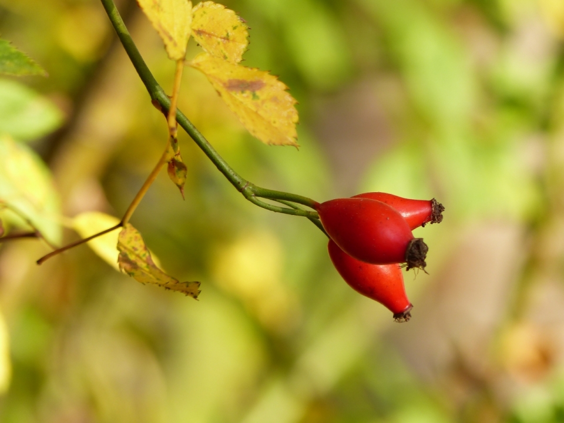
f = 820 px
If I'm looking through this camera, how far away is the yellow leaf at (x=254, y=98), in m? 0.146 metres.
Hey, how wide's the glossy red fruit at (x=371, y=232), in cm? 1.1 centimetres.
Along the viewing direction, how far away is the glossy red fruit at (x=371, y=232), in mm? 138 millimetres.
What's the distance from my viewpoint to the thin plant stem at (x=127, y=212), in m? 0.151 metres.
